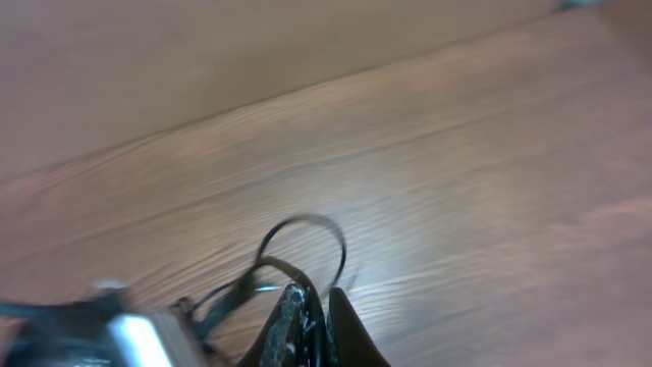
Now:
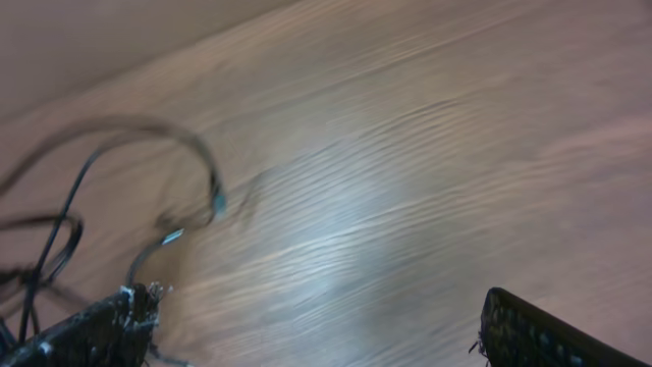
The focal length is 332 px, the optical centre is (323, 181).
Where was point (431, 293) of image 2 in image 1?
[478, 347]
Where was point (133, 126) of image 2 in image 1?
[202, 169]
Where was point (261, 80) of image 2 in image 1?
[320, 137]
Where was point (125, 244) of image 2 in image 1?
[183, 276]
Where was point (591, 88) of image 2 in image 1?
[621, 164]
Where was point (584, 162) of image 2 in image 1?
[621, 231]
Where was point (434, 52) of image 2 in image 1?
[475, 124]
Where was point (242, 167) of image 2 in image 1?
[299, 213]
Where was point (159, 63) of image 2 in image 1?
[230, 117]
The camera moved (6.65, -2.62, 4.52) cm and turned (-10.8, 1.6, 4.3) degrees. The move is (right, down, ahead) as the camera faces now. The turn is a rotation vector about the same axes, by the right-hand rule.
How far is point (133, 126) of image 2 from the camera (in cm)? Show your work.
In image 1: (202, 169)
Lens distortion: small
With the camera's turn undone = (202, 169) rotated by (10.8, -1.6, -4.3) degrees = (186, 115)
Disparity in x = 186 - 133 = 53 px
Pixels from centre = 186 - 323 = -137 px
Depth = (focal length × move right - pixels from centre × move ahead) / disparity = (332 × 6.65 - (-137) × 4.52) / 53 = (2207.8 - (-619.24)) / 53 = 2827.04 / 53 = 53.3 cm
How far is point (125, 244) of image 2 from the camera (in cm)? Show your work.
In image 1: (183, 276)
Lens distortion: small
With the camera's turn undone = (183, 276) rotated by (10.8, -1.6, -4.3) degrees = (183, 222)
Disparity in x = 183 - 125 = 58 px
Pixels from centre = 183 - 323 = -140 px
Depth = (focal length × move right - pixels from centre × move ahead) / disparity = (332 × 6.65 - (-140) × 4.52) / 58 = (2207.8 - (-632.8)) / 58 = 2840.6 / 58 = 49.0 cm
